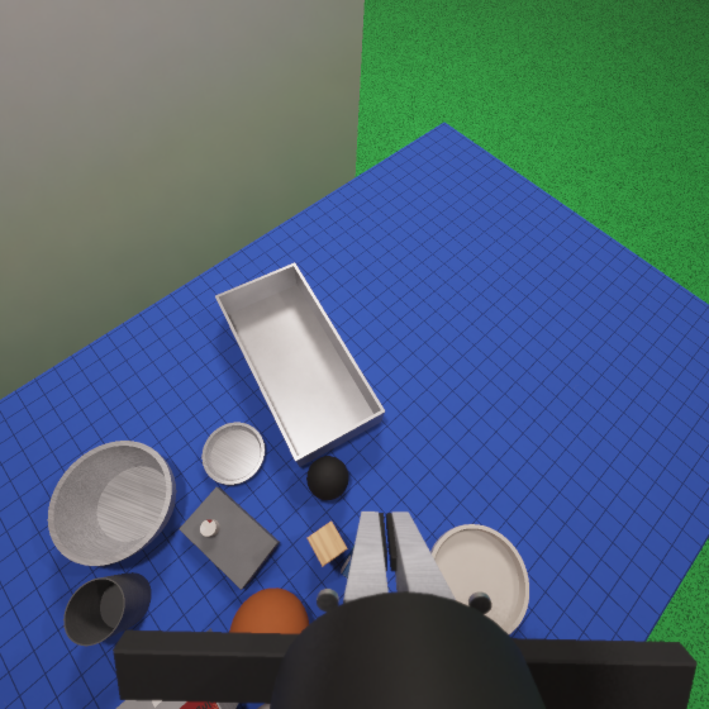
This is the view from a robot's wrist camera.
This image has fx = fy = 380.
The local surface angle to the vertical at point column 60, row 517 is 9°.
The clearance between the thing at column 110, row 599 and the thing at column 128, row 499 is 0.9 centimetres.
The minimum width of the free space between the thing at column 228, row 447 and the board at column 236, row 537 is 0.5 centimetres.
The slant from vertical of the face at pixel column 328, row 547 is 90°.
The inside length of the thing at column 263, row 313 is 20.8 centimetres.
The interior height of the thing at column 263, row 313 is 4.0 centimetres.
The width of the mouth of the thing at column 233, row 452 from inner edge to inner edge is 5.8 centimetres.
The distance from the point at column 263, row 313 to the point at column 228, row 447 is 17.0 centimetres.
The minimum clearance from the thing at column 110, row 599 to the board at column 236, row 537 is 5.1 centimetres.
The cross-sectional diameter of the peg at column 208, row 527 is 1.4 centimetres.
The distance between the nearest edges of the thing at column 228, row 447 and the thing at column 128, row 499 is 2.8 centimetres.
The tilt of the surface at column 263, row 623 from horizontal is 24°.
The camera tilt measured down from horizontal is 65°.
